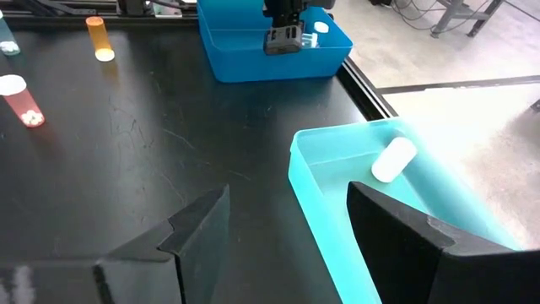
tool tip to the teal bin near (x=334, y=151) along axis: 26 centimeters
left-right and up-down from the tool axis to the white round cap near (x=13, y=89): left 29 centimeters, up 1 centimeter
required lateral move for the teal bin near (x=334, y=151): right
the white bottle near (x=396, y=156) side relative to gripper (left/right): right
